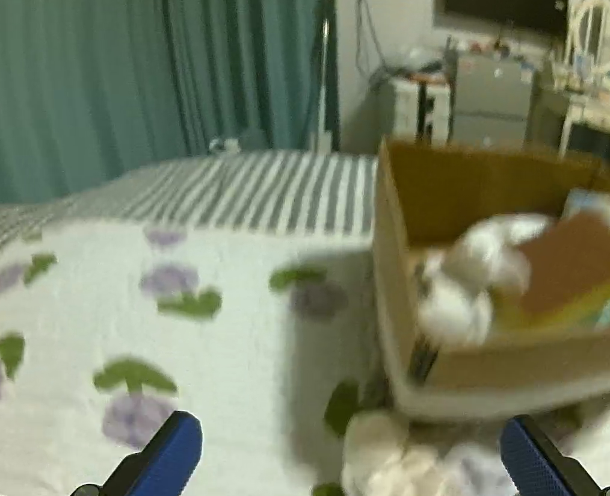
From the viewpoint of this photo, the spot at (106, 112) is 1.3 metres away.
The camera's distance to the spot at (313, 43) comes out to 1.8 metres.
Relative to the camera, the spot at (545, 275) sits at a depth of 0.2 metres.
In this image, the depth of the spot at (548, 284) is roughly 0.2 metres.
Looking through the camera, the spot at (452, 79) is about 1.5 metres away.
The real-world distance between the spot at (403, 27) and the spot at (510, 111) is approximately 0.7 metres.
